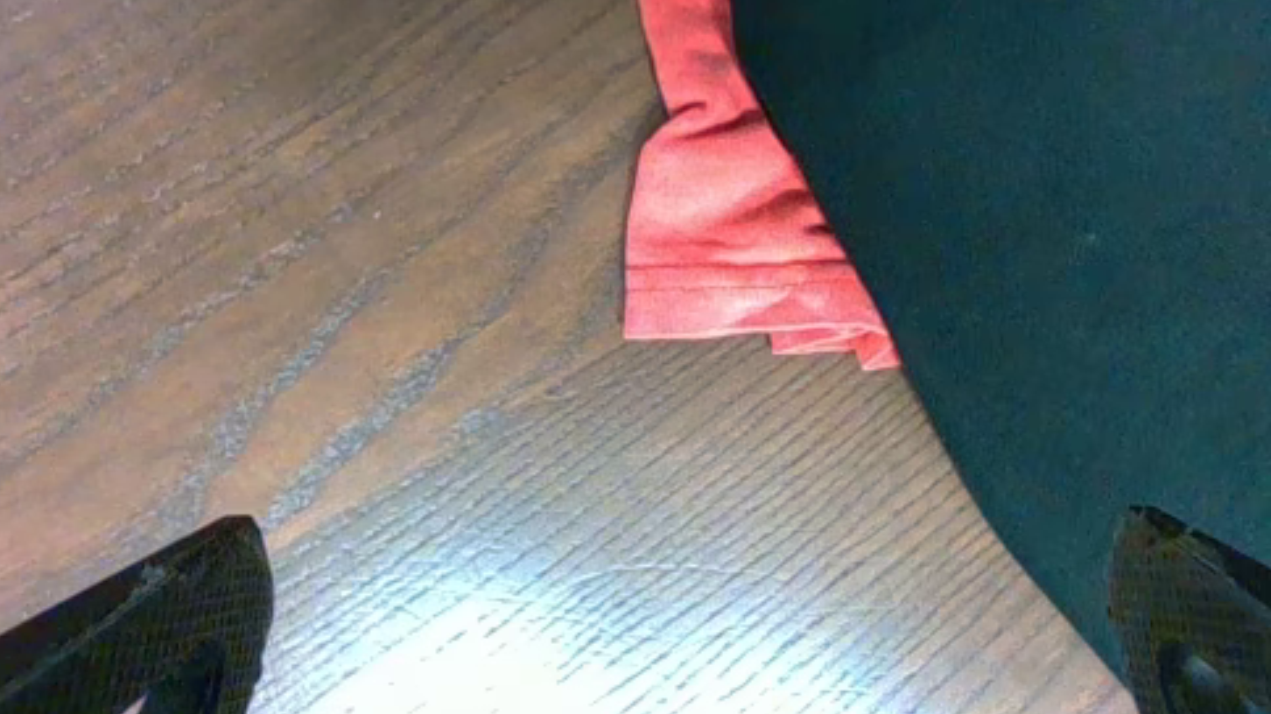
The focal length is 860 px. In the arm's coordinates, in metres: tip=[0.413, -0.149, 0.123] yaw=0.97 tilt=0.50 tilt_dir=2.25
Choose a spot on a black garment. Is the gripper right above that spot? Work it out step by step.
Black garment: pixel (1135, 24)
Going straight down, the gripper lands at: (606, 428)
Error right in the image ~ 0.148 m
Error up in the image ~ 0.112 m
Image right, in the arm's axes = (cos(yaw), sin(yaw)) = (cos(0.97), sin(0.97)) = (0.565, 0.825)
Image up, in the arm's axes = (-sin(yaw), cos(yaw)) = (-0.825, 0.565)
Move = error right * image right + error up * image up = 0.148 * (0.565, 0.825) + 0.112 * (-0.825, 0.565) = (-0.009, 0.185) m
New position = tip + move = (0.413, -0.149) + (-0.009, 0.185) = (0.404, 0.036) m
Distance to move = sqrt((-0.009)**2 + 0.185**2) = 0.185 m
Lined up (within 0.02 m)? 0.185 >= 0.02, so no
